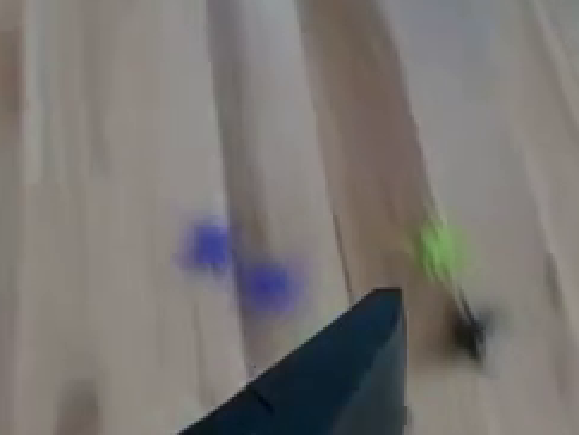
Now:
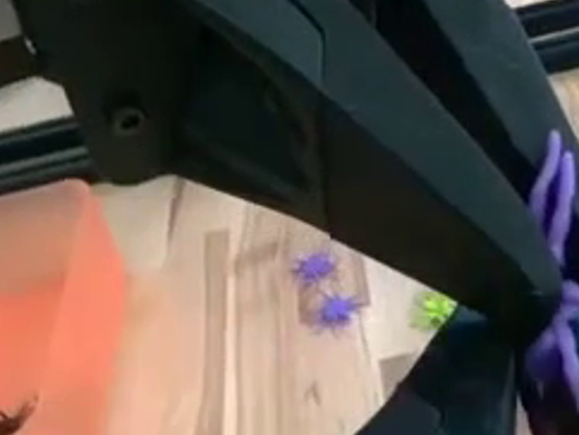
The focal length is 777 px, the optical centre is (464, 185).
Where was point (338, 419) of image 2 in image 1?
[154, 20]
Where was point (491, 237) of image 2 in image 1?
moved
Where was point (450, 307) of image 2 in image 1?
out of view
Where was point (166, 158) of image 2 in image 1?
moved
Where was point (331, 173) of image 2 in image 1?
moved
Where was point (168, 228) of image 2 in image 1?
out of view
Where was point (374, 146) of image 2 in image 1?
moved
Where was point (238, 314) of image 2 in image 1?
out of view
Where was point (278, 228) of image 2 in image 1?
out of view
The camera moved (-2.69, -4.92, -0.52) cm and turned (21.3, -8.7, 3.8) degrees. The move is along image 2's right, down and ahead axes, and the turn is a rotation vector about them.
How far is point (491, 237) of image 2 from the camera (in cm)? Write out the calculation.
Match in image 1: it moved, so can't triangulate
Depth ≈ 8.6 cm
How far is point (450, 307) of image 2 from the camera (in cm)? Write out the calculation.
Match in image 1: out of view, so can't triangulate
Depth ≈ 45.2 cm
